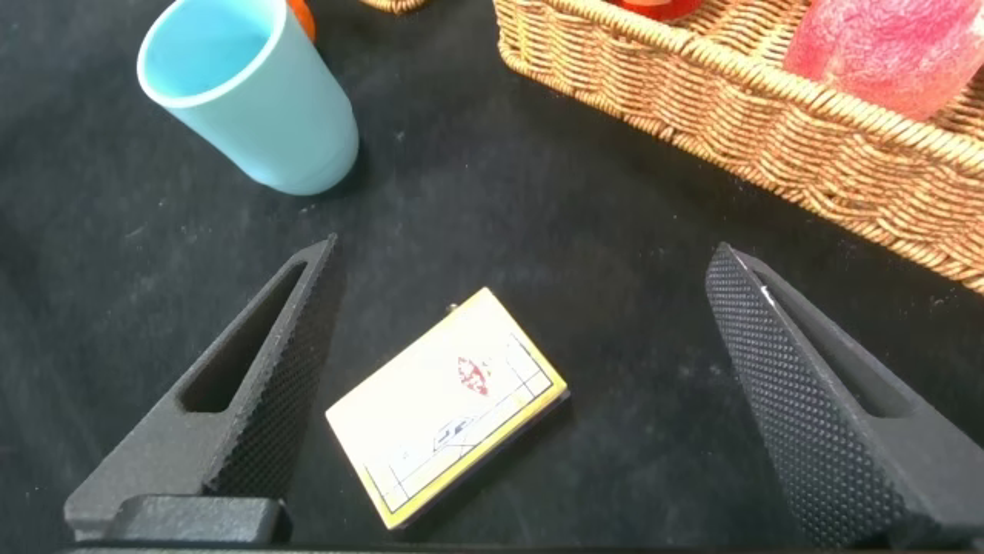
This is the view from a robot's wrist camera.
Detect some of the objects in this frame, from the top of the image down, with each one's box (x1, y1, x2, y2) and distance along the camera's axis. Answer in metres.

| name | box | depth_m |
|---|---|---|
| light blue cup | [137, 0, 358, 195] | 0.219 |
| wicker basket | [495, 0, 984, 292] | 0.215 |
| red fruit | [784, 0, 984, 118] | 0.186 |
| yellow white card box | [326, 289, 567, 529] | 0.223 |

